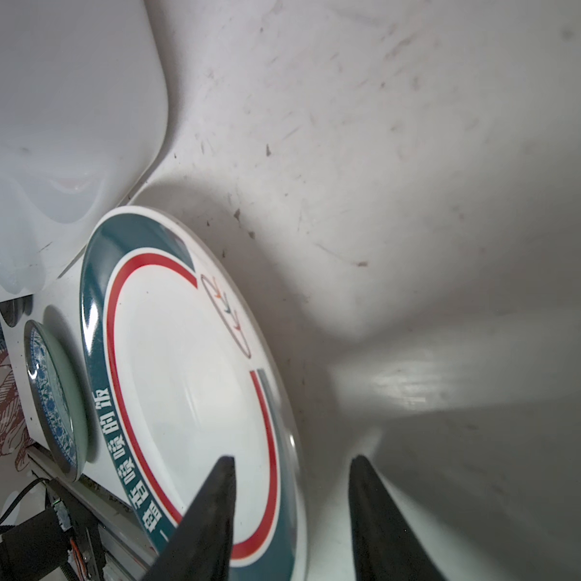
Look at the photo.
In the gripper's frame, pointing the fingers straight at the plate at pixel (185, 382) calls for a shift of 4.9 cm to the left and 2.0 cm down.
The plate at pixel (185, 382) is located 7.8 cm from the end effector's fingertips.
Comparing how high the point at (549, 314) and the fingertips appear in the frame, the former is higher.
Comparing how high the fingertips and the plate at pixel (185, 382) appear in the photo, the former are lower.
